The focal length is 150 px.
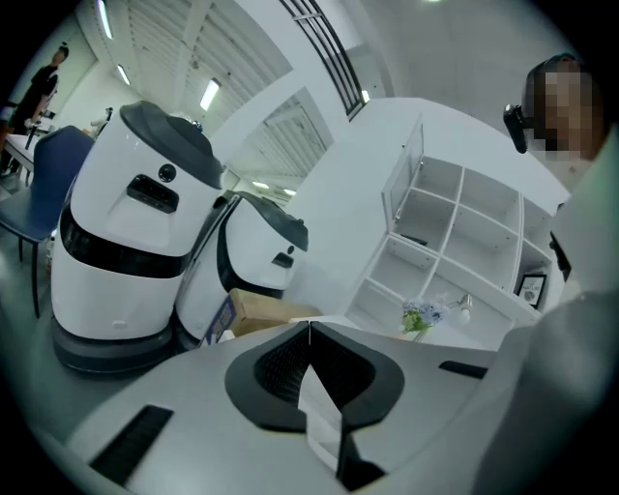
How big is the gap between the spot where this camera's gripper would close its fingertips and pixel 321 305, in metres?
0.94

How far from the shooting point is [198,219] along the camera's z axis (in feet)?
1.57

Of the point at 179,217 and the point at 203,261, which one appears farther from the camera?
the point at 203,261

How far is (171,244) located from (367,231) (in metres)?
1.10

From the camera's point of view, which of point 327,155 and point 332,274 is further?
point 327,155

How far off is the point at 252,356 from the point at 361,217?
3.786 ft

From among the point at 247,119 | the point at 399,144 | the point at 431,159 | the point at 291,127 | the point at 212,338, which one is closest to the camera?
the point at 212,338

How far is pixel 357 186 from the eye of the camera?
3.930 ft

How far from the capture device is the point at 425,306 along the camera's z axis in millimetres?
378

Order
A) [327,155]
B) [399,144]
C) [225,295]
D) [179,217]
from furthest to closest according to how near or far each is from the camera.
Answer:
[327,155] → [399,144] → [225,295] → [179,217]

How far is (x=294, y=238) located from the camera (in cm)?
79.3

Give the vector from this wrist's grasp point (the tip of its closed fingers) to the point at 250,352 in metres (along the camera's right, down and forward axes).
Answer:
(-0.038, 0.001, -0.045)

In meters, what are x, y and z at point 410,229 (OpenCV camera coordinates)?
(0.670, -0.130, 0.829)

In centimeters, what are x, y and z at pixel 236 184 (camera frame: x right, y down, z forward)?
(-293.3, -272.4, 542.4)

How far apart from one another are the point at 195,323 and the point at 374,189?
1.51 metres

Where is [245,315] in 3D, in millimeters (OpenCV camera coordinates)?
(-193, 206, 413)

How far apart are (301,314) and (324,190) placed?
115.9cm

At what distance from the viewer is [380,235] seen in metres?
0.96

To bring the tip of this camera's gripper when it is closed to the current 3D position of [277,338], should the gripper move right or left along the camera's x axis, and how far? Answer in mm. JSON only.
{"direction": "left", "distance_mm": 27}

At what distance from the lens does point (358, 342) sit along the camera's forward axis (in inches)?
2.93

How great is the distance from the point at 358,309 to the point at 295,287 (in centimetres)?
51.4

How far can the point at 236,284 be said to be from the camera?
638 mm

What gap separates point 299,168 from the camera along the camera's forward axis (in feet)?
10.19

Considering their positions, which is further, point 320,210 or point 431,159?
point 320,210

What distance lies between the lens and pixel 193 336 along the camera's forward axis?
1.908ft

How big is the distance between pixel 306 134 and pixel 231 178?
14.810 ft

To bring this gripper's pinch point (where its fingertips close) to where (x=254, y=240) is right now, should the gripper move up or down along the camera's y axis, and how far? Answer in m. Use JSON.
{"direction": "up", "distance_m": 0.098}
